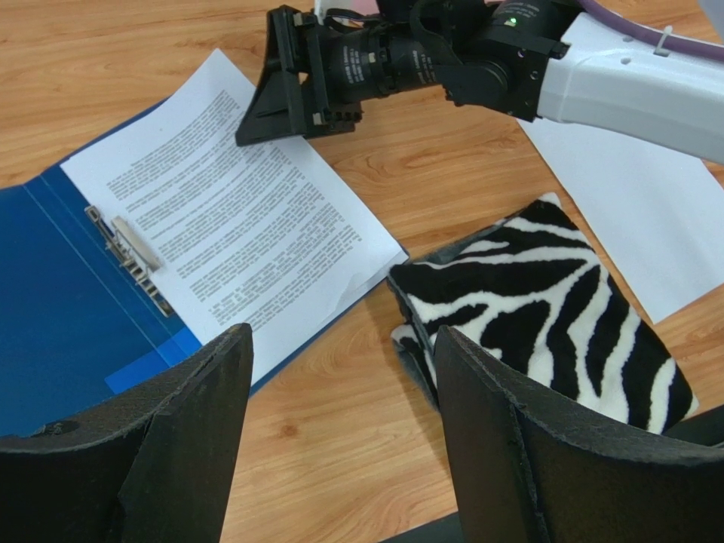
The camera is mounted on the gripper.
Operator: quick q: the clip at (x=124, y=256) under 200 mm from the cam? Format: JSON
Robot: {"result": false}
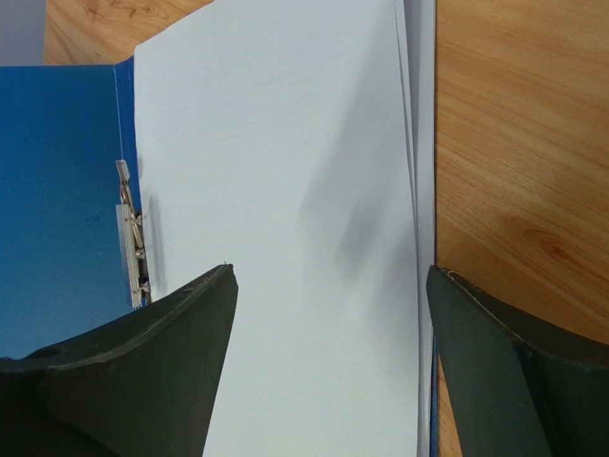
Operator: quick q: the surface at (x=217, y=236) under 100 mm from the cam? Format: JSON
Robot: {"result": false}
